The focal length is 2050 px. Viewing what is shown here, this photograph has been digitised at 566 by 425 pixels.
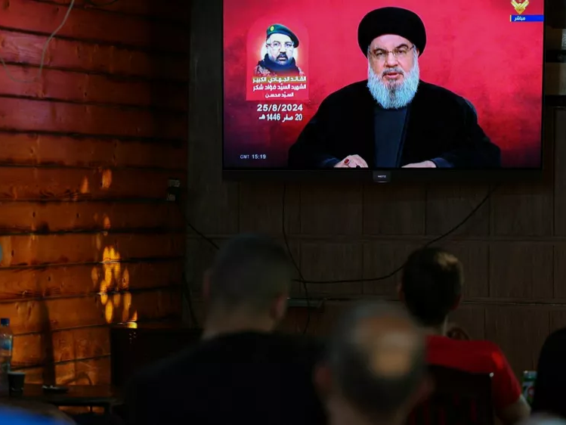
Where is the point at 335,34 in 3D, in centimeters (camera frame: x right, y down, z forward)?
(27, -91, 1046)

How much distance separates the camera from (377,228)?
1078 centimetres

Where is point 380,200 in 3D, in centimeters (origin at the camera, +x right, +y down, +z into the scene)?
(51, -7, 1077)

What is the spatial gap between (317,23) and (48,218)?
6.01ft

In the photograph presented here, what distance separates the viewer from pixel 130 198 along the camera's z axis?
10.7 meters

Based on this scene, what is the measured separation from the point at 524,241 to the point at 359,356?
23.1ft

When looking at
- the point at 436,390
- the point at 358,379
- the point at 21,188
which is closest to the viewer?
the point at 358,379

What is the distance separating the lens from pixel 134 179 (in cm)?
1073

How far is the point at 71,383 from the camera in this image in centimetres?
997

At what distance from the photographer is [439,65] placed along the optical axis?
33.5ft

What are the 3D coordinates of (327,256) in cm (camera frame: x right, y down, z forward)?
(24, 24, 1091)

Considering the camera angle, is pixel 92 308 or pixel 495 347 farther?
pixel 92 308

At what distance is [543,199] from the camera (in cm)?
1031

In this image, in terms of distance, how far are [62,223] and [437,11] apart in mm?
2135

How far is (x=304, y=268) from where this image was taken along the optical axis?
433 inches

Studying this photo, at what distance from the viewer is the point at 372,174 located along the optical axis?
34.0 feet

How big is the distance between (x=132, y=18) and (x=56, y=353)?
1.90m

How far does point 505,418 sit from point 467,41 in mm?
4944

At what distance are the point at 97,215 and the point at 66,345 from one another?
72cm

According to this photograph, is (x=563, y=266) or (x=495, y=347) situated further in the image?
(x=563, y=266)

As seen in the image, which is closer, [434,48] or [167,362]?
[167,362]

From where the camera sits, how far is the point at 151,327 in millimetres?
10892

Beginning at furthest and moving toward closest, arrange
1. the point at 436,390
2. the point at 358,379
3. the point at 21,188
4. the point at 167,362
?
the point at 21,188
the point at 436,390
the point at 167,362
the point at 358,379
